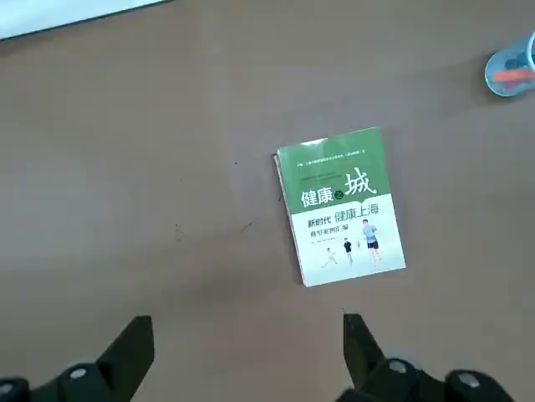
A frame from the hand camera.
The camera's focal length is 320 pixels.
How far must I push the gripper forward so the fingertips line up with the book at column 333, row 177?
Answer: 39 centimeters
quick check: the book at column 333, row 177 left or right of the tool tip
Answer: right
